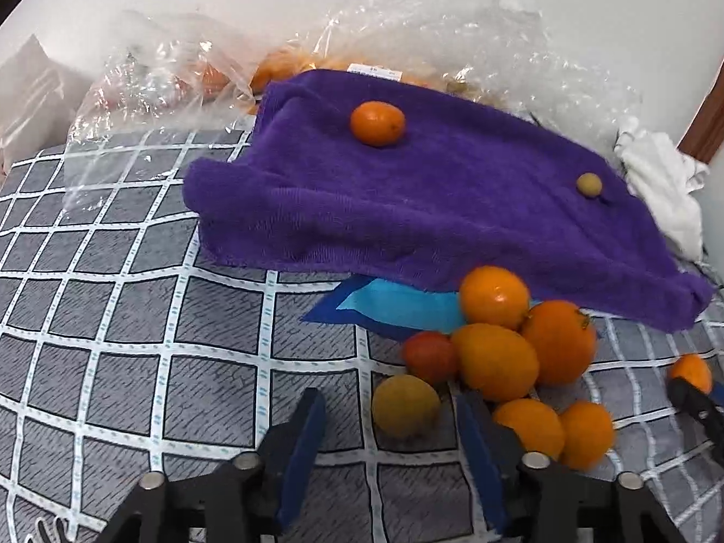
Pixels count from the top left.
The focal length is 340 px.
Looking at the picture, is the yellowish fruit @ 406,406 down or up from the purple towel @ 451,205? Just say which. Down.
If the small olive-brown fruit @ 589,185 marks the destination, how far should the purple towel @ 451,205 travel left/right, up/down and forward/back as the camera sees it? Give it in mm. Right by 161 millimetres; up by 58 millimetres; forward by 68 millimetres.
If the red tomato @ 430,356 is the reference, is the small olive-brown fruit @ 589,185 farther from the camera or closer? Farther.
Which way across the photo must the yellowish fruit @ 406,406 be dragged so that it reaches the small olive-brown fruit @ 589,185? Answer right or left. Right.
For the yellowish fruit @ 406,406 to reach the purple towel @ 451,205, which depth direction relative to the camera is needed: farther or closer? Farther.
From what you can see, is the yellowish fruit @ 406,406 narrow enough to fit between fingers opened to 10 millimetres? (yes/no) No.
